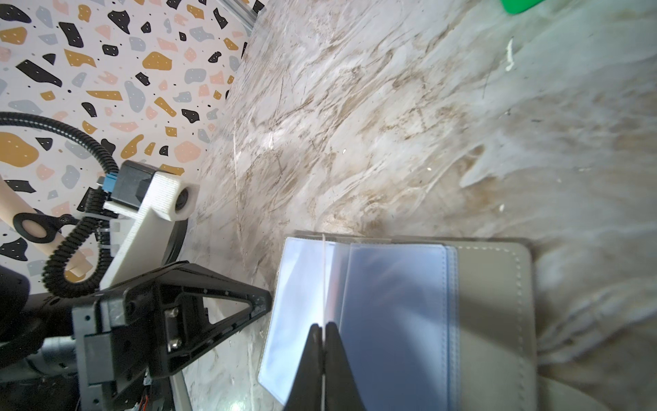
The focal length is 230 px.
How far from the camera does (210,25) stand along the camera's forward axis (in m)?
0.632

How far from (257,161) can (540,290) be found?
0.302 m

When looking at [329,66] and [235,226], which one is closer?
[329,66]

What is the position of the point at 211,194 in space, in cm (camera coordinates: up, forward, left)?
(1.5, 43.2, 21.0)

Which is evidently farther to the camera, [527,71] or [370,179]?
[370,179]

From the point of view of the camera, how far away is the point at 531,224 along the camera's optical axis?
9.1cm

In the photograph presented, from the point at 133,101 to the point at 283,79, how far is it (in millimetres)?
448

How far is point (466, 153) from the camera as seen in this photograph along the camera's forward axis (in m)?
0.118

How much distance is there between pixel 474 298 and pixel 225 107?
635 millimetres

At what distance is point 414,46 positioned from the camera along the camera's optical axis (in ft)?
0.552

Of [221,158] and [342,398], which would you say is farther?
[221,158]

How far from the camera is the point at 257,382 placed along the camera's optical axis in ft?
0.584

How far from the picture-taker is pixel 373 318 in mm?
116

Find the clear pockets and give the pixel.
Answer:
[390,302]

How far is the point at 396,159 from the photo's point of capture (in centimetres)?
14.8

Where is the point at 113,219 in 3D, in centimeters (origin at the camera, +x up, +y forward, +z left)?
(-1.1, 17.4, 15.9)

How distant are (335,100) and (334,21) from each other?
125 millimetres

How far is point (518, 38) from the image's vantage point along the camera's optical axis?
117mm
